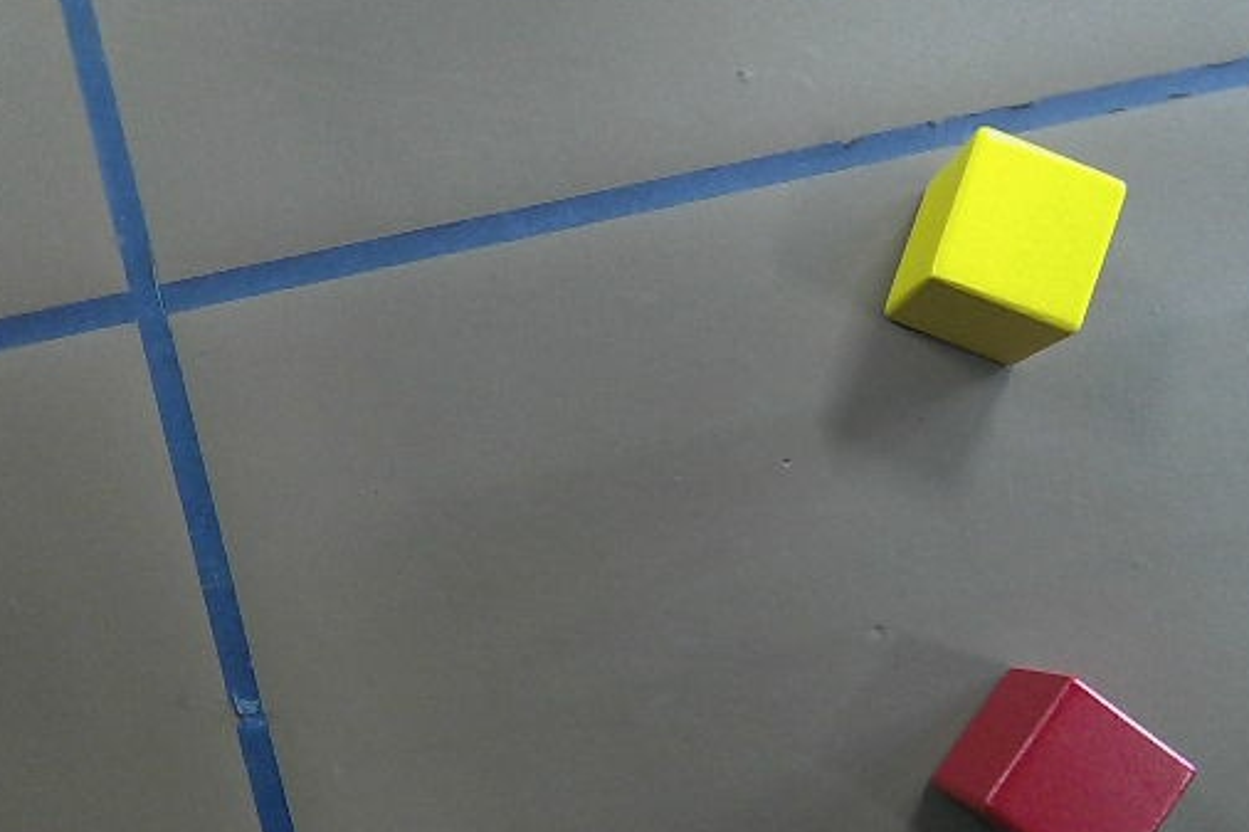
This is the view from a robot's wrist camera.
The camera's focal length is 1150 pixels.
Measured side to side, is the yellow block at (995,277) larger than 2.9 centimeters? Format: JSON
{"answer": true}

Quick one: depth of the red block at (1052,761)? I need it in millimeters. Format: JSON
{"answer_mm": 340}

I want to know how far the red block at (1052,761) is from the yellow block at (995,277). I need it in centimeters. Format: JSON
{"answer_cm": 14.4}

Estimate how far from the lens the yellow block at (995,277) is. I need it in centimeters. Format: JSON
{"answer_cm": 34.0}

